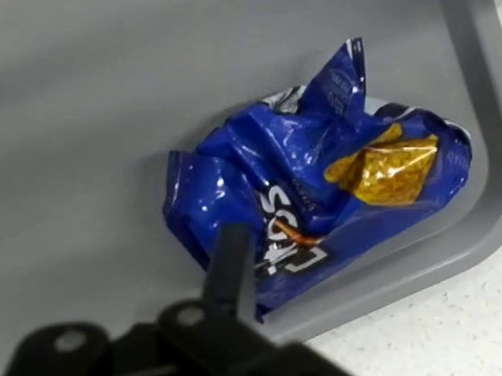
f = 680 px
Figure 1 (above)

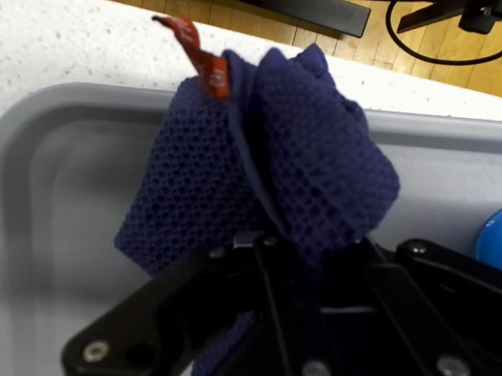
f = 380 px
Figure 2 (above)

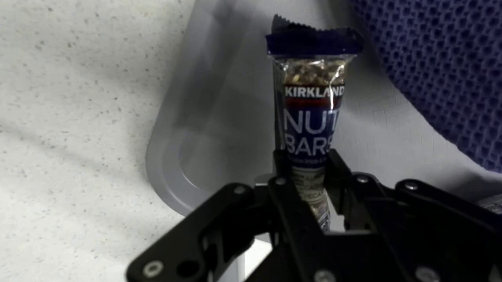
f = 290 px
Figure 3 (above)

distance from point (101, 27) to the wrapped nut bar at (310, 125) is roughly 0.142 m
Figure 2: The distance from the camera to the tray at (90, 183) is 0.218 m.
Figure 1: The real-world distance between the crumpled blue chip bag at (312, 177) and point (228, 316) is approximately 0.173 m.
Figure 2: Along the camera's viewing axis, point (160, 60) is 0.207 m out.
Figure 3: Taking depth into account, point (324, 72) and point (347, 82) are 0.077 m apart.
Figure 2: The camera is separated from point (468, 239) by 0.263 m.
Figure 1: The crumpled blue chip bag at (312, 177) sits 0.281 m from the camera.
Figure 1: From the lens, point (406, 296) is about 0.366 m away.
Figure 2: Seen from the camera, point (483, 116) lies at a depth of 0.241 m.
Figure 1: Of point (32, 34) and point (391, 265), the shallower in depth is point (32, 34).
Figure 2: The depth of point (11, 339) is 0.225 m.
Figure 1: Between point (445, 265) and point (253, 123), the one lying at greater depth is point (445, 265).
